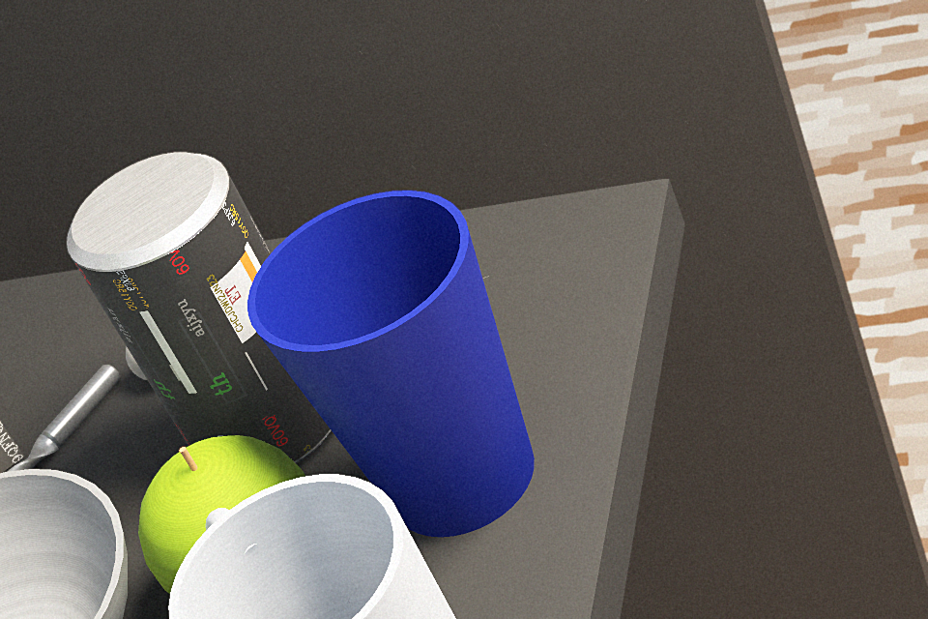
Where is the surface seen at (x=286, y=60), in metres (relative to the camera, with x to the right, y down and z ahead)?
(-0.100, -0.140, 1.063)

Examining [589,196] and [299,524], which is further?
[589,196]

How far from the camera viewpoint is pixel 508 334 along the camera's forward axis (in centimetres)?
76.9

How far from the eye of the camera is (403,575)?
55.6 cm

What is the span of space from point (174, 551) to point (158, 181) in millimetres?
141

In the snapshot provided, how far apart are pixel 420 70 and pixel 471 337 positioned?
431 millimetres

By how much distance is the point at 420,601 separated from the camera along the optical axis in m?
0.56

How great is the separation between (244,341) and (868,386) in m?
0.55

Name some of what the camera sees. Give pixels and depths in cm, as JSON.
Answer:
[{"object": "can", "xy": [190, 299], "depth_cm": 69.4}]

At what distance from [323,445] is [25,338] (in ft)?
0.67

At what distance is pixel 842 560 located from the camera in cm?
126.3

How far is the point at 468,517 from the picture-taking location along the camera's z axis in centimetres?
68.7

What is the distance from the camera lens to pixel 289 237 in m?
0.68

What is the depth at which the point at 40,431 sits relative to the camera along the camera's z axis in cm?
83.1

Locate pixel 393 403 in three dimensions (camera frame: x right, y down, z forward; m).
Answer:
(-0.024, 0.032, 0.640)

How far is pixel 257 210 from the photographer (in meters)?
1.15

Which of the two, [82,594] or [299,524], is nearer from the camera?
[299,524]

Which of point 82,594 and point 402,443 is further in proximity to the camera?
point 82,594
